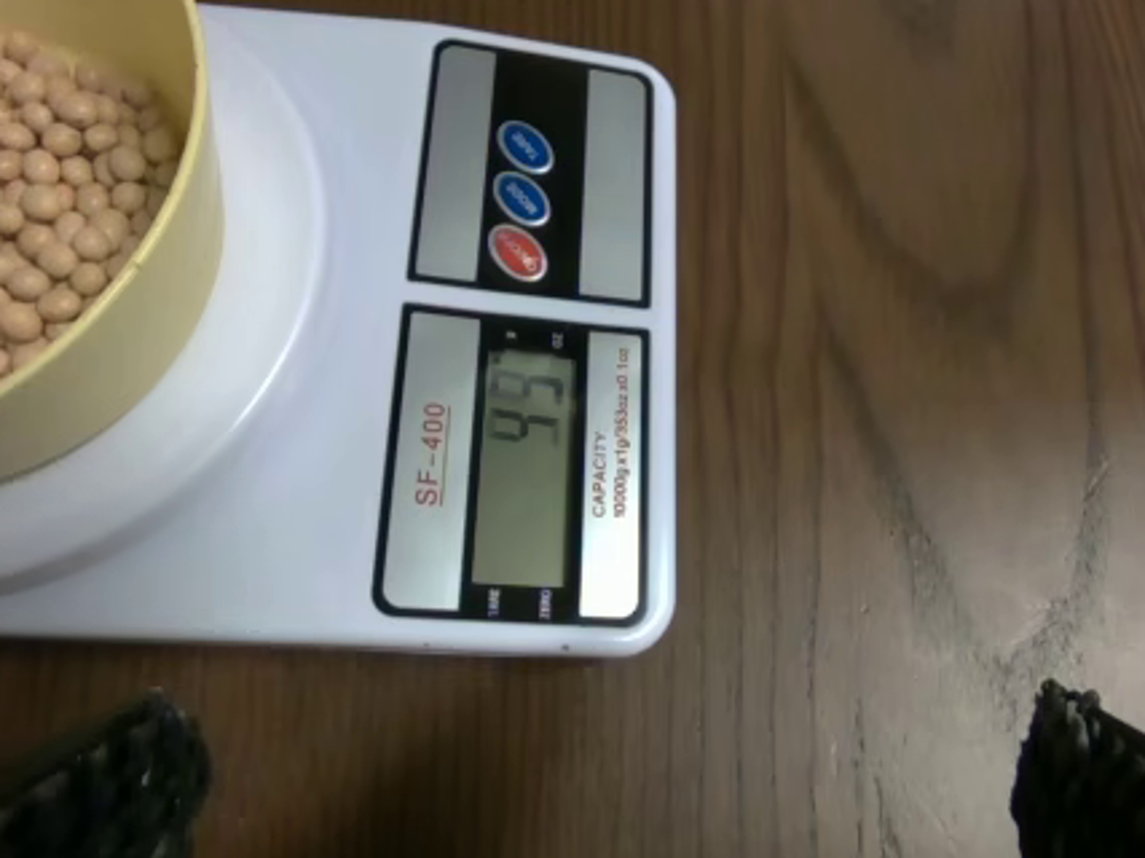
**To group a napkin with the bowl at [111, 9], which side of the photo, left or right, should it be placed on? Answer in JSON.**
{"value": "left"}

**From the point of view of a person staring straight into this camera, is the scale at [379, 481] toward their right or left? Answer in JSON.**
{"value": "right"}

